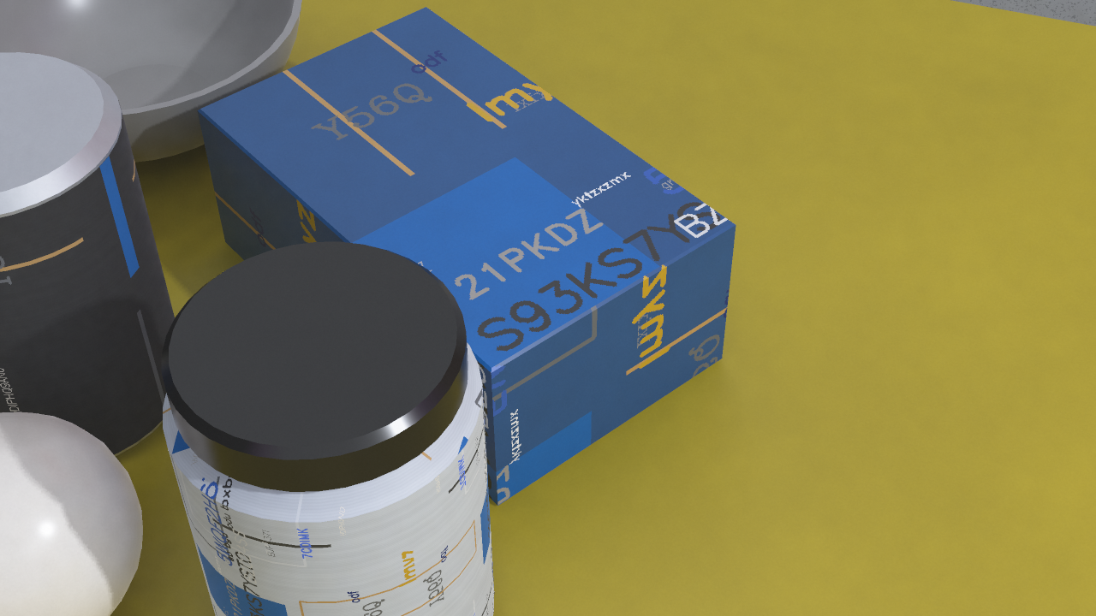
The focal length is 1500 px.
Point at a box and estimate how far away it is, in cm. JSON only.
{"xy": [493, 217], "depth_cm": 45.8}
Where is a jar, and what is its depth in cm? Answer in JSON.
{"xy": [330, 437], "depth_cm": 32.6}
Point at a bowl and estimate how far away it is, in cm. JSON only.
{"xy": [159, 55], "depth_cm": 61.7}
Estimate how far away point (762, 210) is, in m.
0.551
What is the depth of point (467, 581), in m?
0.383
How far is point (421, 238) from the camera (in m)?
0.451
